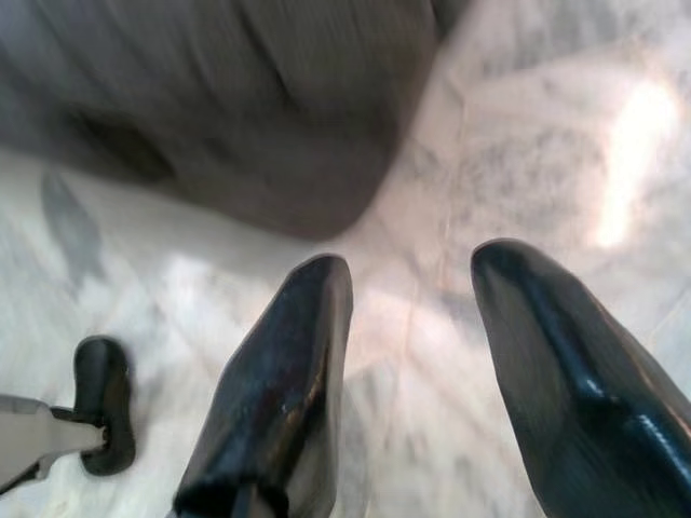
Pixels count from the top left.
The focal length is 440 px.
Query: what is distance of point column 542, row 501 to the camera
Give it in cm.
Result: ~7.0cm.
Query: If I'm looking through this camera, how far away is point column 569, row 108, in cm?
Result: ~76.7cm.
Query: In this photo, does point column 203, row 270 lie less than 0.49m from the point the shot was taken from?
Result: No.
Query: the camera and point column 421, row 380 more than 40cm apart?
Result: Yes.
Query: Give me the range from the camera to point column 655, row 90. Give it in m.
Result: ~0.781m.
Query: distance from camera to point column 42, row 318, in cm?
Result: ~67.9cm.
